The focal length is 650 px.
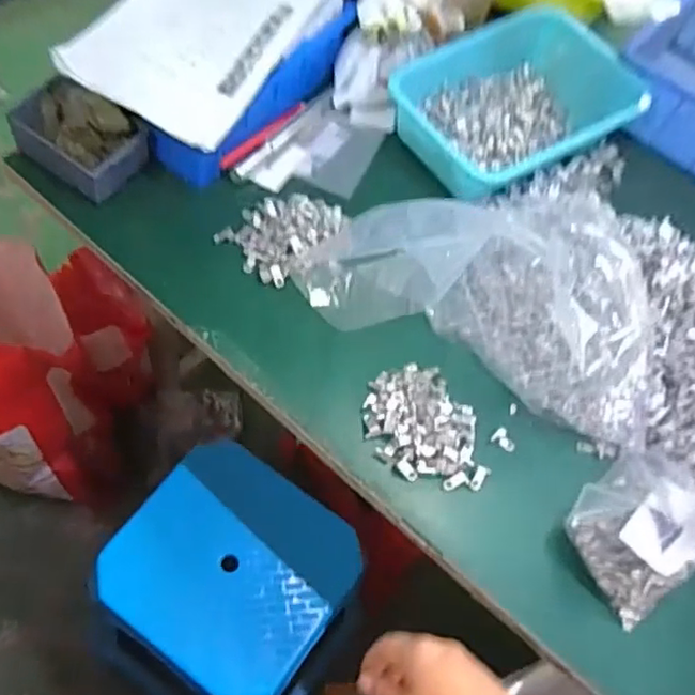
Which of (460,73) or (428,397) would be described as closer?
(428,397)

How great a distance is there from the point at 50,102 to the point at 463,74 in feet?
1.636

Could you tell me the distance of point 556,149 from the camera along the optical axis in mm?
862

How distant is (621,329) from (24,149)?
670mm

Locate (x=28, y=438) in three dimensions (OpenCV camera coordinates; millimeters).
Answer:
(-545, 155, 1026)

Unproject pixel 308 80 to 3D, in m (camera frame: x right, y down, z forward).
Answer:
(-0.058, -0.315, 0.865)

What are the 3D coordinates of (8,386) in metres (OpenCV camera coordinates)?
(-0.492, 0.055, 0.875)

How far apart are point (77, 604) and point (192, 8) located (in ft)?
3.298

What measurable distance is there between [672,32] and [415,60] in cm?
38.2

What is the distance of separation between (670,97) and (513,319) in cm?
35.7

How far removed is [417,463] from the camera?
64.5 cm

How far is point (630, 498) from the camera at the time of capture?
62.6cm

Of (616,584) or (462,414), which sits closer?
(616,584)

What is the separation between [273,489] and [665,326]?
478 mm

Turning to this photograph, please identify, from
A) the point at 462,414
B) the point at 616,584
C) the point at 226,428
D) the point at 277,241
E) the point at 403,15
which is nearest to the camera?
the point at 616,584

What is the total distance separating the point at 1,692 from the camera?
1.043 metres

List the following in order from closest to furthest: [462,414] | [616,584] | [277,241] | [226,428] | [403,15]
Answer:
[616,584] → [462,414] → [277,241] → [403,15] → [226,428]

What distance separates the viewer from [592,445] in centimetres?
69.6

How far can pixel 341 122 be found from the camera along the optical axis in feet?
2.908

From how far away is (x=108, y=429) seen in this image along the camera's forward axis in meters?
1.190

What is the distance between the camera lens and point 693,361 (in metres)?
0.712

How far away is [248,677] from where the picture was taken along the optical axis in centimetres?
73.0

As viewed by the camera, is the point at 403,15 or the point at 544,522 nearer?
the point at 544,522
